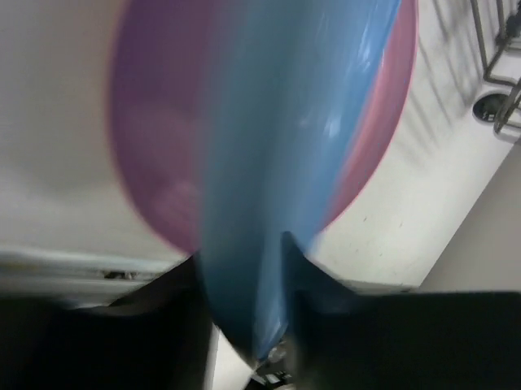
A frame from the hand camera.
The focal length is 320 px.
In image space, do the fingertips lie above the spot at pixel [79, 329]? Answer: yes
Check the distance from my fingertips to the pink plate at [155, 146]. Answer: 6.2 centimeters
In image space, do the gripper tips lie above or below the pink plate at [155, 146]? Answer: below
